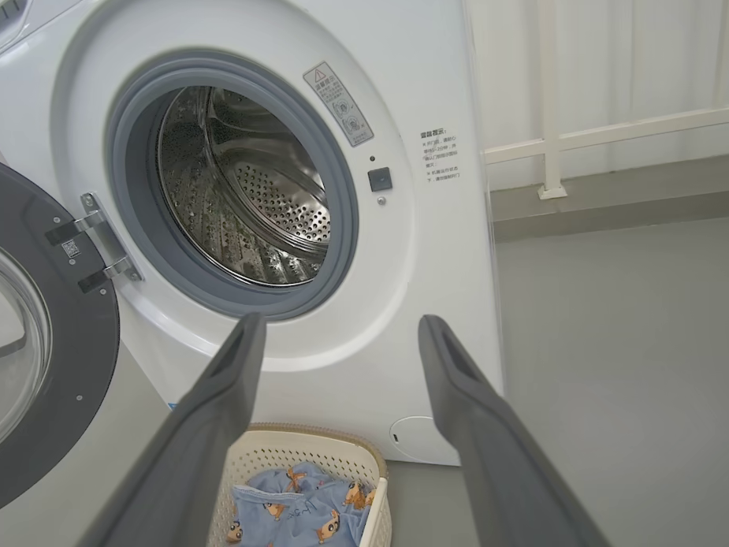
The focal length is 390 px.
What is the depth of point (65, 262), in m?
0.47
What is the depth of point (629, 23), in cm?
82.8
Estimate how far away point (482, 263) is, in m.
0.37
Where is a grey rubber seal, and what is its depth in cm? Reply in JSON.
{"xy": [186, 68], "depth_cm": 37.6}
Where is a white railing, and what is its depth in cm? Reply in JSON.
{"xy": [557, 142], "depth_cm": 96.2}
